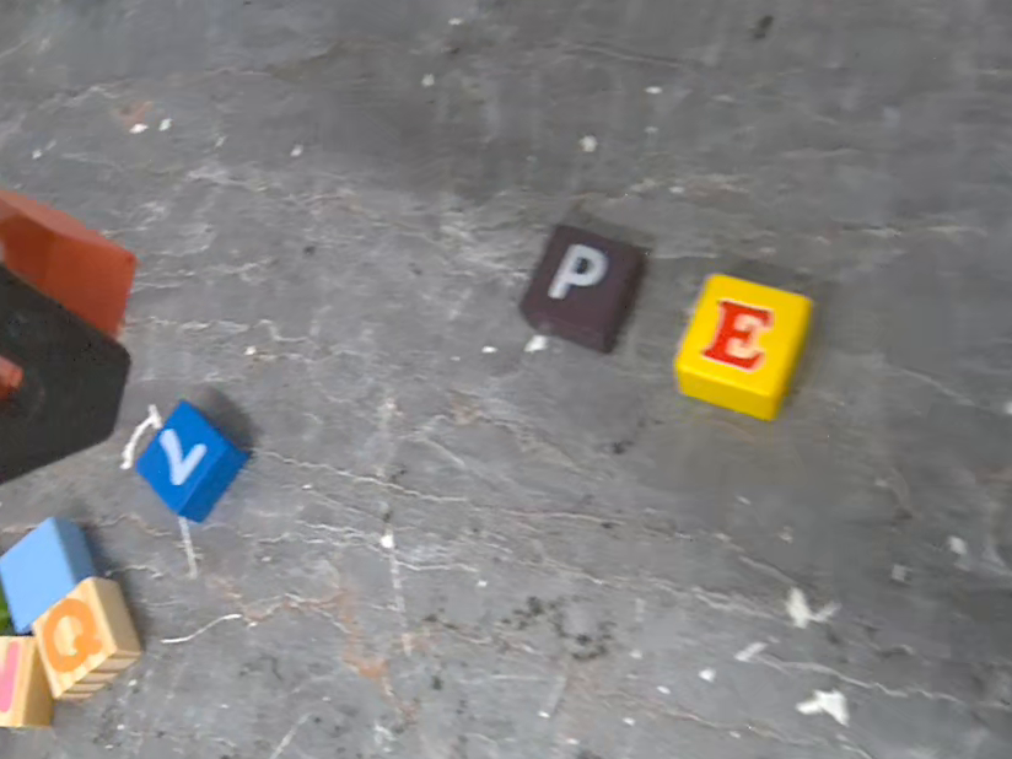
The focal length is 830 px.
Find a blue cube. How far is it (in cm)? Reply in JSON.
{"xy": [47, 564], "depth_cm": 30.2}
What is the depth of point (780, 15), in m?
0.269
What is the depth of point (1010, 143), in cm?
23.6
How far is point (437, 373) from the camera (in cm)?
28.2
